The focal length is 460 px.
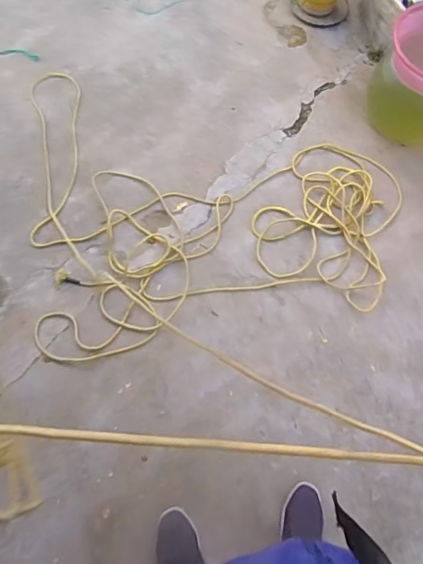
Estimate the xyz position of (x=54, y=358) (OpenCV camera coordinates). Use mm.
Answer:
(-439, 194, 1442)

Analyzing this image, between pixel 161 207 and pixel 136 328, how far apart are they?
0.404 m

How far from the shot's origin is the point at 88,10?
179.1cm

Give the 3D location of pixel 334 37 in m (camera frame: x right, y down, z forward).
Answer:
(0.538, -1.082, 1.824)

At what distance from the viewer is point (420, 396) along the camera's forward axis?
4.567 ft

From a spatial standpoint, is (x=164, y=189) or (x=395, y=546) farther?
(x=164, y=189)

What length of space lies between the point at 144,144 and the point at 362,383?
1.083 metres

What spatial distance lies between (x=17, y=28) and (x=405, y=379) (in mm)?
1934

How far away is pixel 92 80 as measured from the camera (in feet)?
5.607

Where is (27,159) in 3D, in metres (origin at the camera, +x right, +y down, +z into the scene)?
(-0.638, -0.449, 1.632)

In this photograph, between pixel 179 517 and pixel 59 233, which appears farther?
pixel 59 233

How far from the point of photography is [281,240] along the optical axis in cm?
153.2

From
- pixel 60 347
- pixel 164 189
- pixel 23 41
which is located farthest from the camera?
pixel 23 41

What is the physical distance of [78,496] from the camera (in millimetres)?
1378

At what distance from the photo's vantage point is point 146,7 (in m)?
1.865

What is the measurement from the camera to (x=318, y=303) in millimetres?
1467

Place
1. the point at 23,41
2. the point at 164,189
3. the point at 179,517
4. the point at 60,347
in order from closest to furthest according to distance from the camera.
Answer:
the point at 179,517, the point at 60,347, the point at 164,189, the point at 23,41

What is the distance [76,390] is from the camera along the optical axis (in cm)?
142.2

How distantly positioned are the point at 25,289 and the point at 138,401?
49.8 centimetres

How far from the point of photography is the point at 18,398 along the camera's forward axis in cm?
142.3

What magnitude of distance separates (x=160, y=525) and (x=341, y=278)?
829 mm

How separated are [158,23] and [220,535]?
180.5cm
